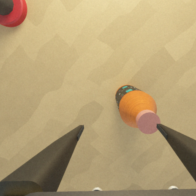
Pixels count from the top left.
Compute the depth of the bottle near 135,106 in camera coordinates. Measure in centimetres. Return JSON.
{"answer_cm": 20.5}

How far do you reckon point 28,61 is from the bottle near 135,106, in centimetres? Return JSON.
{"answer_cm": 31.5}

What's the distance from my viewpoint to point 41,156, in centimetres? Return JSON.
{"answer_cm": 9.3}

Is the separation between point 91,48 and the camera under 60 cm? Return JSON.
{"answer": true}

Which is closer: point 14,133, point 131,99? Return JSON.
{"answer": "point 131,99"}

